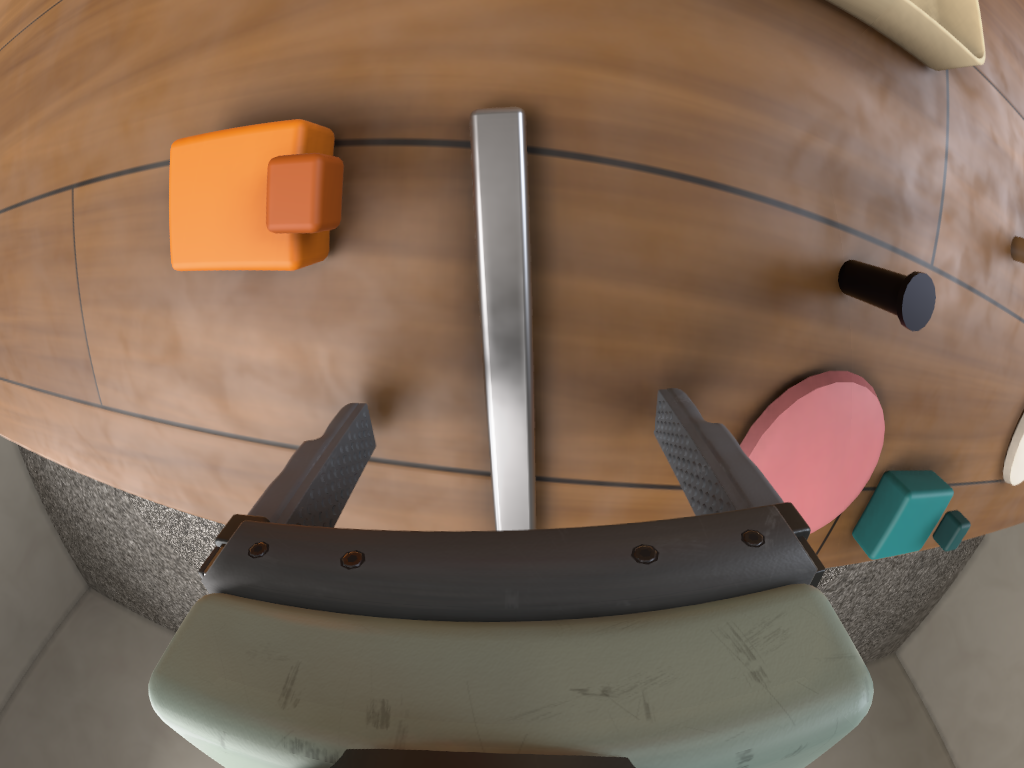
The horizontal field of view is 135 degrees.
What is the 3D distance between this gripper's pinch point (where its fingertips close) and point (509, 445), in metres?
0.01

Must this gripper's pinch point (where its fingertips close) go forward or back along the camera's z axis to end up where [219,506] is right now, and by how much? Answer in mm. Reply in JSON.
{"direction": "forward", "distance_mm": 36}

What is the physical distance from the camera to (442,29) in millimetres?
114

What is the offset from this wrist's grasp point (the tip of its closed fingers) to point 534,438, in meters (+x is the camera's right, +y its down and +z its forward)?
(0.009, 0.007, 0.002)

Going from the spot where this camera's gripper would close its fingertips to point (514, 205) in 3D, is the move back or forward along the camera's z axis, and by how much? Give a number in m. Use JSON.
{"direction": "back", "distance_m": 0.034}

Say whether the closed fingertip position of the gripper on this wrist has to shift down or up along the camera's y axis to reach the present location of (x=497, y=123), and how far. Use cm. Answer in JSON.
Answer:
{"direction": "up", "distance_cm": 9.5}

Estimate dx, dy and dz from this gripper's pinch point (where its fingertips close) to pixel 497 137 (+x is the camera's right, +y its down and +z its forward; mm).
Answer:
(-5, -91, -43)

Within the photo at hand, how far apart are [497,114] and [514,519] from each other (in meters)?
0.15

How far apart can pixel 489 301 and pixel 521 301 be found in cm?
1.1

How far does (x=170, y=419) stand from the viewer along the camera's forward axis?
0.18 m

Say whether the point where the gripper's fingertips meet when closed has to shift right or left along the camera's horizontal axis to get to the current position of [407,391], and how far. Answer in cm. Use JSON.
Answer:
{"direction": "left", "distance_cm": 4.2}

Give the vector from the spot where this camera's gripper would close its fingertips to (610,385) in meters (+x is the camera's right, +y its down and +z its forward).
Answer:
(0.038, -0.013, 0.003)

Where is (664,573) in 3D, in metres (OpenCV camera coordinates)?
(0.024, 0.030, 0.062)

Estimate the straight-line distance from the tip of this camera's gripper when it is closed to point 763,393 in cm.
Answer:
11.0

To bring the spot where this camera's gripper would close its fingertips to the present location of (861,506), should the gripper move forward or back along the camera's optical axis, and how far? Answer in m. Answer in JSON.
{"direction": "forward", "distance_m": 0.031}

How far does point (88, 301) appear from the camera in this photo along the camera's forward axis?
0.15 metres

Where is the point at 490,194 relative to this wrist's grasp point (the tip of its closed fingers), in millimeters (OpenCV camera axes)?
(-7, -73, -35)

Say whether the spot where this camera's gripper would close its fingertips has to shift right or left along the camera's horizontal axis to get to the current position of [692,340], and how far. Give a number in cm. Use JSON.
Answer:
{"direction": "right", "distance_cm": 7.0}

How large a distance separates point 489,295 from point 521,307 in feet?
0.04

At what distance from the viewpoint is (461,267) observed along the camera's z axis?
14.9 cm
